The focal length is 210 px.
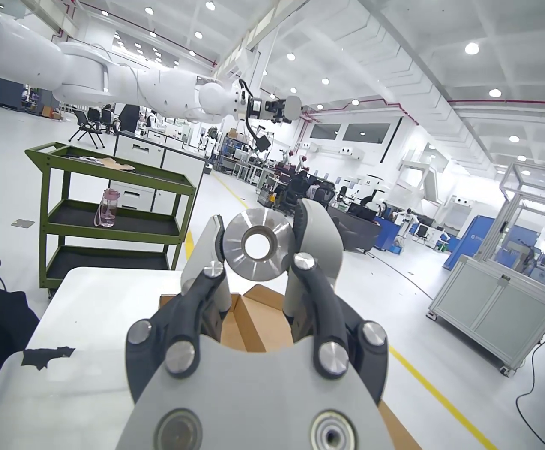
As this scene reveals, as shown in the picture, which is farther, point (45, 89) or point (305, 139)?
point (305, 139)

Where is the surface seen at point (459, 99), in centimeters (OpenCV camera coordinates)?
(378.2, -252.7, 381.4)

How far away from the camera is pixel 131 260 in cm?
130.5

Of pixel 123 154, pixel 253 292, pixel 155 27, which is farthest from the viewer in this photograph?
pixel 155 27

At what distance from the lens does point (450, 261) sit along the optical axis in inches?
167.87

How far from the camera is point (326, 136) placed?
21.054ft

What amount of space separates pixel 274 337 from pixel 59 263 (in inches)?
51.51

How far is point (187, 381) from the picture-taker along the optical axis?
5.3 centimetres

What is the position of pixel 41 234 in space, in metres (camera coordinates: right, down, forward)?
(-1.057, 0.049, 0.843)

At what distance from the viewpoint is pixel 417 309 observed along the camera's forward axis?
2.33 m

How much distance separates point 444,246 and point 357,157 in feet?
11.01

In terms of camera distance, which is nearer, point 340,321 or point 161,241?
point 340,321

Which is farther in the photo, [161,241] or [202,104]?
[161,241]

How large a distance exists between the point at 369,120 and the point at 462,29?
11.147 feet

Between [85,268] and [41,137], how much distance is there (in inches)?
172.95

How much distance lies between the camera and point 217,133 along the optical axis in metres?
5.41

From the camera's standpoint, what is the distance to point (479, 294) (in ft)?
6.02

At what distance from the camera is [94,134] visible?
4025mm

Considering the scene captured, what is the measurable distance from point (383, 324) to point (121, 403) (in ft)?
6.74

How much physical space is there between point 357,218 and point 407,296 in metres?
1.29

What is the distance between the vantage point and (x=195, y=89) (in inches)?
18.19

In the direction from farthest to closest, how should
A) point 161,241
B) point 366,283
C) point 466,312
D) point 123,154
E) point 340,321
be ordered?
point 366,283 → point 466,312 → point 123,154 → point 161,241 → point 340,321

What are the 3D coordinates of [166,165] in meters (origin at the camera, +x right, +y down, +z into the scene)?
(-0.900, -0.504, 1.668)
